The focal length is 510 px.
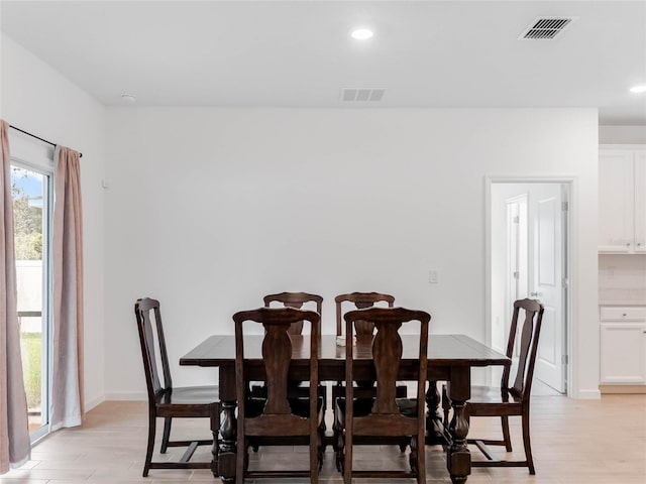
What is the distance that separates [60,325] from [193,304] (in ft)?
3.89

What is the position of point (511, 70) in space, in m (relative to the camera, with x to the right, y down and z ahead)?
(1.39, -1.27, 3.74)

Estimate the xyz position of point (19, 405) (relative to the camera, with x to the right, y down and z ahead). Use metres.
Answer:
(-1.81, 0.98, 3.02)

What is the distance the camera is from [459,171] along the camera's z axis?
15.4 ft

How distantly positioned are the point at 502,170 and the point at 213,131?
106 inches

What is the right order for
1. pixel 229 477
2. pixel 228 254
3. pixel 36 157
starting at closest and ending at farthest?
pixel 229 477
pixel 36 157
pixel 228 254

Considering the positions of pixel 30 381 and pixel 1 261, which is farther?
pixel 30 381

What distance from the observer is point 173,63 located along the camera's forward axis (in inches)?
142

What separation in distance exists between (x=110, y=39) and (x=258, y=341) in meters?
2.15

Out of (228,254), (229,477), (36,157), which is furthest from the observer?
(228,254)

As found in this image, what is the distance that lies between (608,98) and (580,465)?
3.06m

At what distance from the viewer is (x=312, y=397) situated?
2637 millimetres

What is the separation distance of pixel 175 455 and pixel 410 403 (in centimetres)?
156

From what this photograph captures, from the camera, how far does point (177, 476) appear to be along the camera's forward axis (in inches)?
119

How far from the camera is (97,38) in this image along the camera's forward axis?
3215 millimetres

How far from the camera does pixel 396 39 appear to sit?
322cm

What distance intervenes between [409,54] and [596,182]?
2.44 m

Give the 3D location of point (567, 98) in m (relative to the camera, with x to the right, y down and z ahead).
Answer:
(2.13, -1.25, 4.43)

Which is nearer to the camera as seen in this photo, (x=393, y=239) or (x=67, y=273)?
(x=67, y=273)

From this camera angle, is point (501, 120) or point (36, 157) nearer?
point (36, 157)

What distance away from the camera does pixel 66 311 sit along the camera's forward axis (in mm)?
3789

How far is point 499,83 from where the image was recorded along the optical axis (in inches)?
158

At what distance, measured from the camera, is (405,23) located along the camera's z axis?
299 cm
